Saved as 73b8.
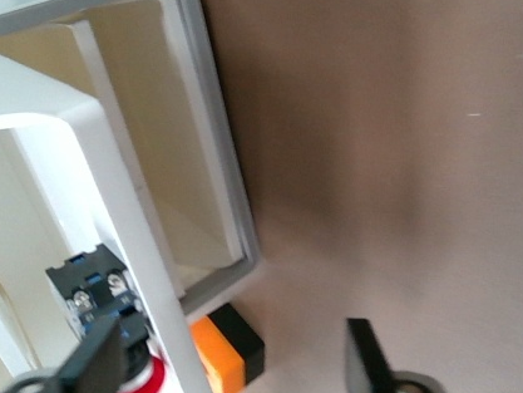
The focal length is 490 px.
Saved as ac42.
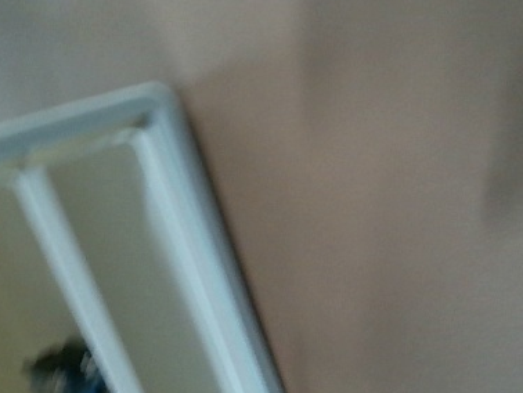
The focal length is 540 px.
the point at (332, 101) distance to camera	9.3 in
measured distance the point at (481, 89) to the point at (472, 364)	4.6 in
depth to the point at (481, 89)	7.6 in
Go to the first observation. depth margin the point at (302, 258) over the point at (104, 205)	7.6 in
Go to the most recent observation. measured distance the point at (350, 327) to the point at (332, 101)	4.5 in
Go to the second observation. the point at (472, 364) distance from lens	8.9 in
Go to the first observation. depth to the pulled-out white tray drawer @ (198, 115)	15.4 in
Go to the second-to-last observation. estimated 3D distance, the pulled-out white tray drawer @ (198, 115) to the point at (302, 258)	5.7 in
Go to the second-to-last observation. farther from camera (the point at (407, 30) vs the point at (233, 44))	the point at (233, 44)
